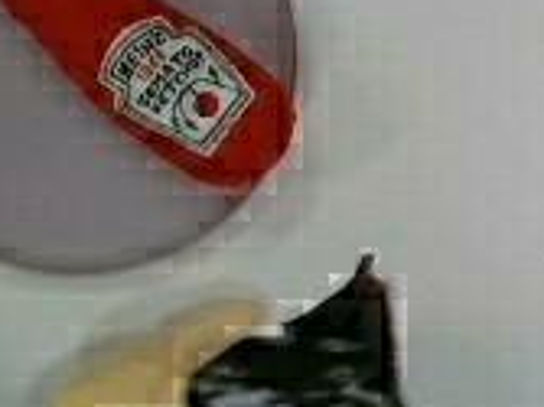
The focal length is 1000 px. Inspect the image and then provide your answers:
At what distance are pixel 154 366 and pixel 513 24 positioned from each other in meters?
0.29

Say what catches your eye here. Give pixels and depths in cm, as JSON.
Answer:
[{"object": "ketchup bottle", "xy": [128, 73], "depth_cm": 53.7}]

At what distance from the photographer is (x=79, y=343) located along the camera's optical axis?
0.60 m

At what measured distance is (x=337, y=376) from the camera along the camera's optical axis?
12.5 centimetres

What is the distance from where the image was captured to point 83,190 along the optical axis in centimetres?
59.2

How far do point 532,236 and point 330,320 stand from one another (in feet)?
1.51

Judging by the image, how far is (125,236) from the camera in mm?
594

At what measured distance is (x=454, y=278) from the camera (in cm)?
58.9

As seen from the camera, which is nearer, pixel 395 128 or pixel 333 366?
pixel 333 366

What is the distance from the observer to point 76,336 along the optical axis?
604 millimetres

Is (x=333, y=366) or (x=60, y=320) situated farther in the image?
(x=60, y=320)

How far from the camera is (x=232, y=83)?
21.08 inches

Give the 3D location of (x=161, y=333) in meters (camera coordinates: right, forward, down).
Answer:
(-0.064, 0.599, 0.075)

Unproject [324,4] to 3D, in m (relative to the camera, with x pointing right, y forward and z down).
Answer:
(0.030, 0.584, -0.116)

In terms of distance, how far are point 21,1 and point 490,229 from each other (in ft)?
0.96

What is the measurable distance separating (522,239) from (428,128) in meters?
0.09

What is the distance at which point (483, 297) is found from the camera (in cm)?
58.9
